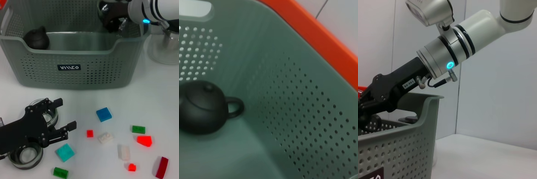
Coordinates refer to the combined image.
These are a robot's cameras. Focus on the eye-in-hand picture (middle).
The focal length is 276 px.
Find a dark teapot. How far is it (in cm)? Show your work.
Location: (201, 108)
Opposite edges: (195, 81), (215, 131)
Apparent size = sqrt((215 - 195)^2 + (131 - 81)^2) = 54 px
Real size: about 7.3 cm
Depth = focal length * real size / apparent size = 276 * 7.3 / 54 = 37.3 cm
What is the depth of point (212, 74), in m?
0.397
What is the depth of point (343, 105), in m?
0.294
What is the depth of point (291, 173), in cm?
36.5
